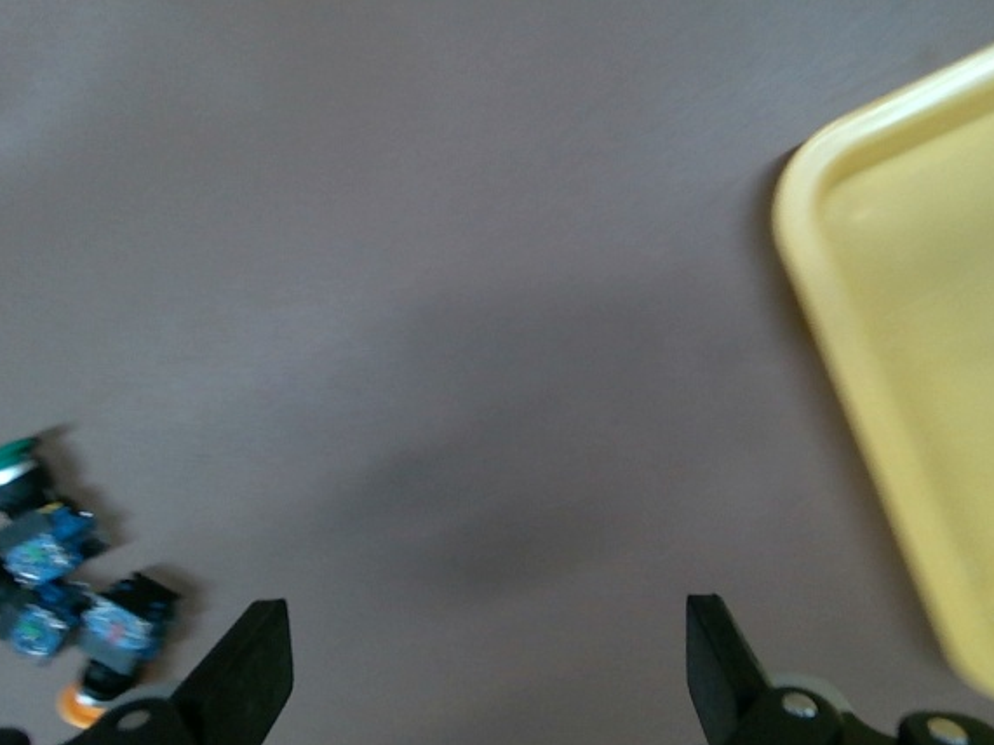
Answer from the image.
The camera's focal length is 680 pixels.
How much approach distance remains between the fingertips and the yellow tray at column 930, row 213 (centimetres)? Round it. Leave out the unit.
13
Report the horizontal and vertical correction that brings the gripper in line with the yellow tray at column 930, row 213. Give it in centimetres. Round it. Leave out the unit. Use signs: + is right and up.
+18, +11
